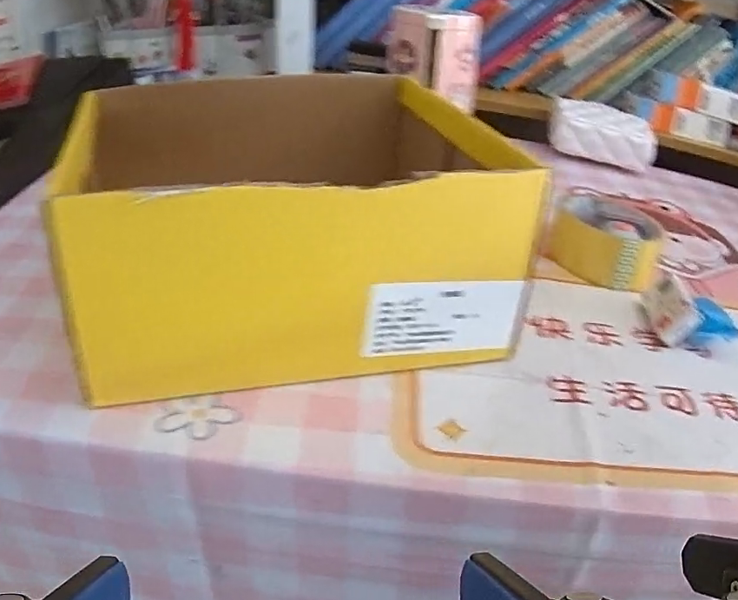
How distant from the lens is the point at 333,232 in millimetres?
294

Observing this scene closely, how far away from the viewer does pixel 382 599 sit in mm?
322

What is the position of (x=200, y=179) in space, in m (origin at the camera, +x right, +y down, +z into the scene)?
(-0.124, -0.093, 0.473)

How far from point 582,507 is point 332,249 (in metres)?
0.166

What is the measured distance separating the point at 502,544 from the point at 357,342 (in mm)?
125

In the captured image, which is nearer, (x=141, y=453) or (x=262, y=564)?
(x=141, y=453)

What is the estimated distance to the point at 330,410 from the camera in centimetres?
32.2

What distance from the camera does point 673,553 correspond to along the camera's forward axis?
287 mm

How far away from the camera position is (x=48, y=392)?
1.032 ft

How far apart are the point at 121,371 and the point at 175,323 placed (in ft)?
0.126

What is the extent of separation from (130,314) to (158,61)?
743 mm

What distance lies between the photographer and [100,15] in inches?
36.41

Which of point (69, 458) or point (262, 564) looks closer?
point (69, 458)

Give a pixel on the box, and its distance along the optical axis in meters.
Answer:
(295,245), 0.292 meters

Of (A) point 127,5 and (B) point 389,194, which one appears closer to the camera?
(B) point 389,194

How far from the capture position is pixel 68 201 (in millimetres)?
248

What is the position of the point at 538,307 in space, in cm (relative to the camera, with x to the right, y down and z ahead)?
(11.4, 0.3, 42.8)

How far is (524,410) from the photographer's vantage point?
1.101ft
